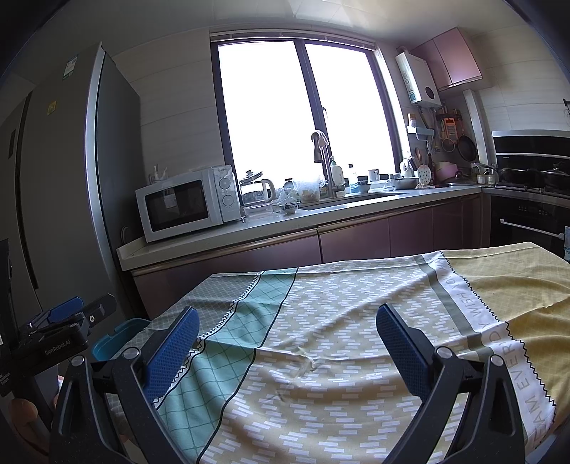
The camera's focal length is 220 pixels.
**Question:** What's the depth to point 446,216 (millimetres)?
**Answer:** 1023 millimetres

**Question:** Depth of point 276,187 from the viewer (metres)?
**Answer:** 1.337 metres

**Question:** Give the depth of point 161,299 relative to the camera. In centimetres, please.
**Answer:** 71.2 centimetres

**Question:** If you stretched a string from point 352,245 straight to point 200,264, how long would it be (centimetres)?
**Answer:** 58.8 centimetres

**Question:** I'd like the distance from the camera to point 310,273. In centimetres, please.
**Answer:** 48.8 centimetres

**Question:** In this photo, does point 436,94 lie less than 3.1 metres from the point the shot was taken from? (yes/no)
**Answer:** Yes

